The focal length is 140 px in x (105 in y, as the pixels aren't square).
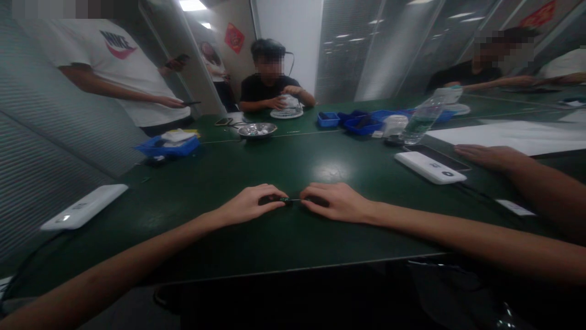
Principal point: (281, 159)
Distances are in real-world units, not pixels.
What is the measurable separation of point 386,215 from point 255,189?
25.1cm

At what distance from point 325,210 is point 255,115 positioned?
3.099 feet

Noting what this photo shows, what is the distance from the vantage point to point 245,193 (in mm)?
292

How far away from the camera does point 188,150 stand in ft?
1.98

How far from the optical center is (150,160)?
1.903 feet

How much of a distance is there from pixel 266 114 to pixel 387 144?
74.8cm

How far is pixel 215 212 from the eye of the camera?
0.883 feet

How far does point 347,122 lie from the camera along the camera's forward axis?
2.269 ft

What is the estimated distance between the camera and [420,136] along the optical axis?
0.53m

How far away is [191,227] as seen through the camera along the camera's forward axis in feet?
0.81

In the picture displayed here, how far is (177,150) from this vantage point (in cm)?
59.8

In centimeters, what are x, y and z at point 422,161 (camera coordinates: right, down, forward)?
(40.7, 0.8, 41.0)

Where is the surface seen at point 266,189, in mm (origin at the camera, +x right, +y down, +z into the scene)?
(-33, 88, 314)

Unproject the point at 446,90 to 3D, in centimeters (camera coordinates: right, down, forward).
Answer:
(50.6, -27.9, 43.5)

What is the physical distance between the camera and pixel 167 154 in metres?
0.60

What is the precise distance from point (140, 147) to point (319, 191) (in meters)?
0.77
